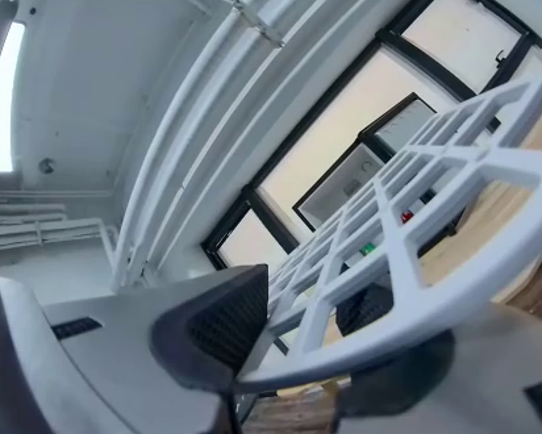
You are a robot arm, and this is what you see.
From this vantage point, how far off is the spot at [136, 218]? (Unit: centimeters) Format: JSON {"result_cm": 140.4}
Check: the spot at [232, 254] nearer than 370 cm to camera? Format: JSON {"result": true}
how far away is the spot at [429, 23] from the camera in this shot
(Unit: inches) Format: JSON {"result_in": 26.3}
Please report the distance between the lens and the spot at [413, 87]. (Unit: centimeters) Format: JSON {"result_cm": 91.1}
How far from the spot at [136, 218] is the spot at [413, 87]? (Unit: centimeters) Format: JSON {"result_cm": 219.7}
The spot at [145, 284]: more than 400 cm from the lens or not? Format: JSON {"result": false}
